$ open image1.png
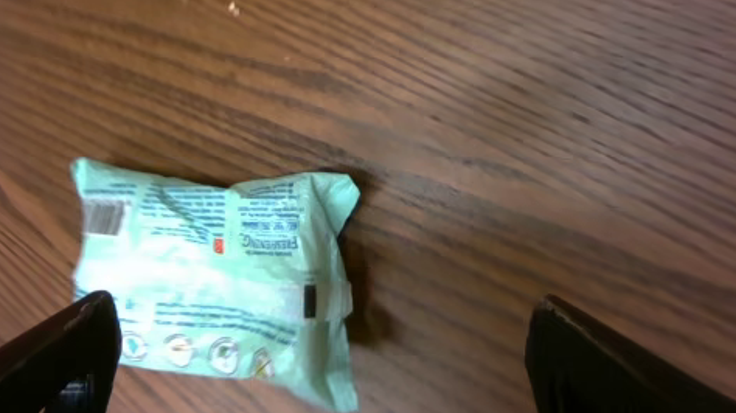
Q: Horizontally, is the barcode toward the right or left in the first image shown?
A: Left.
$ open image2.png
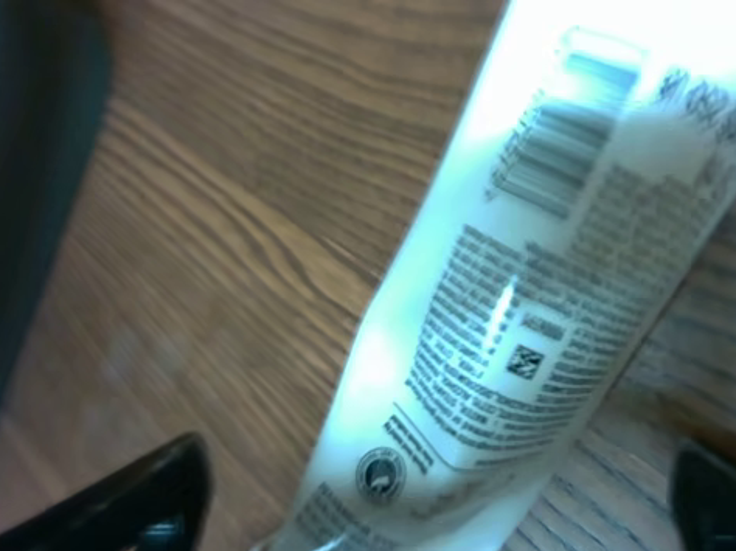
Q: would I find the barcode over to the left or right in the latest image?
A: Right.
